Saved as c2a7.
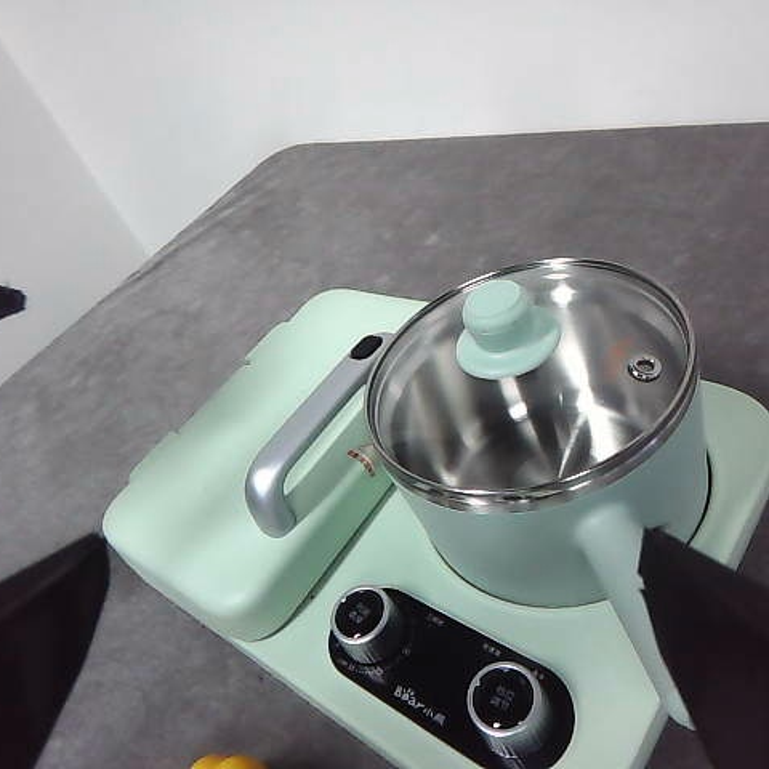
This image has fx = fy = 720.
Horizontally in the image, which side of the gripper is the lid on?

Right.

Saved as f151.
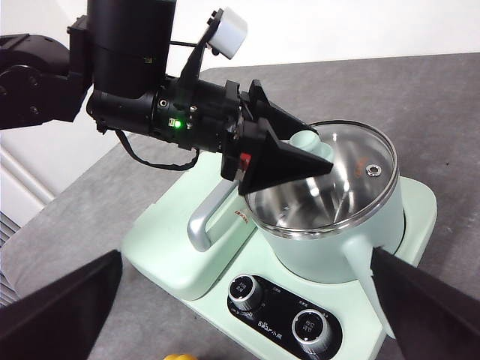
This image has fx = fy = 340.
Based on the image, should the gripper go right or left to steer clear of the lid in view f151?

Left.

